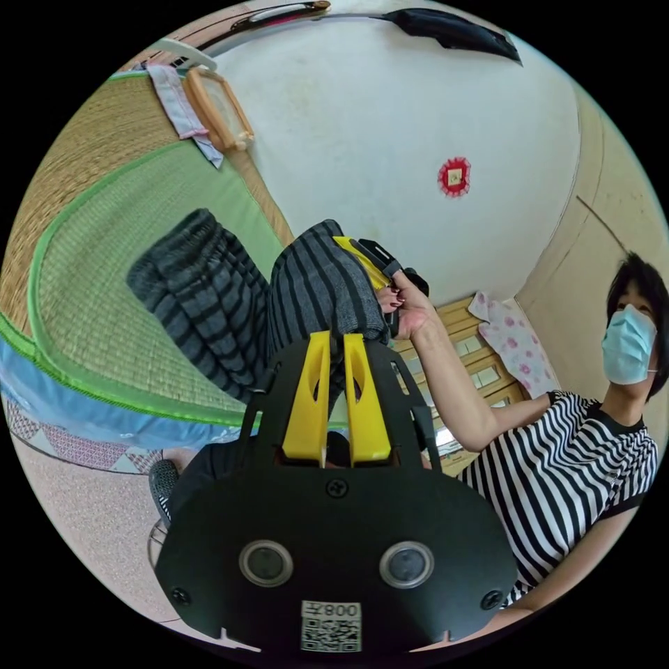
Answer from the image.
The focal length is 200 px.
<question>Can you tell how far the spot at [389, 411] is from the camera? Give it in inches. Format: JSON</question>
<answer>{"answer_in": 3.0}</answer>
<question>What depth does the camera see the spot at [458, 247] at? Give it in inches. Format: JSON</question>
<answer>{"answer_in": 44.6}</answer>
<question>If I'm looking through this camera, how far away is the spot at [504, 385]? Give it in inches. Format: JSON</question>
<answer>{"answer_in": 53.3}</answer>
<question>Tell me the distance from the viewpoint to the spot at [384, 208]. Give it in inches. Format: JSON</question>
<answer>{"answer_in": 34.7}</answer>
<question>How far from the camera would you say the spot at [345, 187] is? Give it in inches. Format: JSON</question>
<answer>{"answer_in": 30.2}</answer>
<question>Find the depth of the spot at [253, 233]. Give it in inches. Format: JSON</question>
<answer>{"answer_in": 18.4}</answer>
